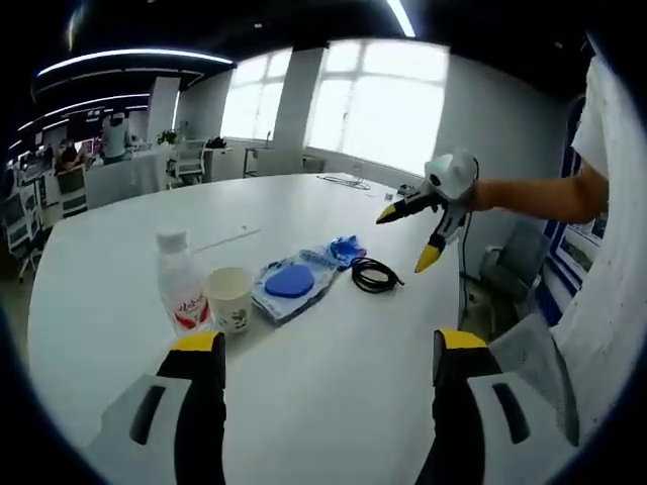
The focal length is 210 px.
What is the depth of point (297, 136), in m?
2.82
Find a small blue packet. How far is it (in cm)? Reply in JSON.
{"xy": [346, 249], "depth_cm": 56.2}
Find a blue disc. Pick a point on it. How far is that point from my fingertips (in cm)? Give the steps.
Where the fingertips would meet: at (325, 322), depth ≈ 12.4 cm
Blue disc: at (290, 282), depth ≈ 39.7 cm
Forward = object depth − fingertip depth = 39.7 − 12.4 = 27.3 cm
Right of the fingertips ≈ -7.1 cm
Down from the fingertips ≈ 3.0 cm
Distance = √(forward² + right² + down²) = √(27.3² + (-7.1)² + 3.0²) = 28.4 cm
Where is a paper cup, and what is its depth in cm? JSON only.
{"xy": [229, 298], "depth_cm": 23.6}
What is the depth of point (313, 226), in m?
0.69
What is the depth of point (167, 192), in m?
0.74
